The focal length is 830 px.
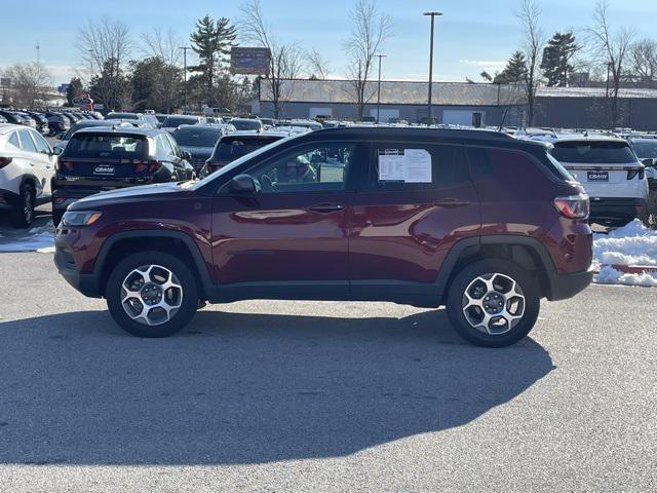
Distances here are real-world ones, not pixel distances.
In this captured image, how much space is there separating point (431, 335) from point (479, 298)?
726 mm

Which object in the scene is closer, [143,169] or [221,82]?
[143,169]

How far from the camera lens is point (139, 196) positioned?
722cm

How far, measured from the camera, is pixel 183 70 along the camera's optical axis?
7600cm

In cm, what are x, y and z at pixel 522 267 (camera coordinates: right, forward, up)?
(166, 714, -18)

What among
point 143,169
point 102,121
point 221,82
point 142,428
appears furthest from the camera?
point 221,82

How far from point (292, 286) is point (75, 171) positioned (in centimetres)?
714

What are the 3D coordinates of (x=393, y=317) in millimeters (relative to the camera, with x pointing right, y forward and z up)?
(649, 8273, -710)

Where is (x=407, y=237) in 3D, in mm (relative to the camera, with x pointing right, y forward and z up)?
(659, 6977, 73)

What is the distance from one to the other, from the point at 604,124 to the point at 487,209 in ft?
175

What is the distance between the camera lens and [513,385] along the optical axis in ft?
20.1

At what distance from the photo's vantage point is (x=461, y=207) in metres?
6.98

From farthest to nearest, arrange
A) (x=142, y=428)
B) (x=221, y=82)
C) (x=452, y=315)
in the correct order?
(x=221, y=82), (x=452, y=315), (x=142, y=428)

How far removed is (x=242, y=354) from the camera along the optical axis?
268 inches

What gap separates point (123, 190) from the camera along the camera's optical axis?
25.5 feet

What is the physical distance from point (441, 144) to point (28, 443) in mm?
4108

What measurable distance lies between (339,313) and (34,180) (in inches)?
316

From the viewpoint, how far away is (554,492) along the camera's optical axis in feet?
14.2

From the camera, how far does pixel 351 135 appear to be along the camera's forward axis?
716 cm

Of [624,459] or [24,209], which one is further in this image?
[24,209]

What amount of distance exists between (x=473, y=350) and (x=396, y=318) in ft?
4.27

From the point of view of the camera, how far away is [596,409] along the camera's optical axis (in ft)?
18.4

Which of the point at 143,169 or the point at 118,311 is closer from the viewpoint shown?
the point at 118,311
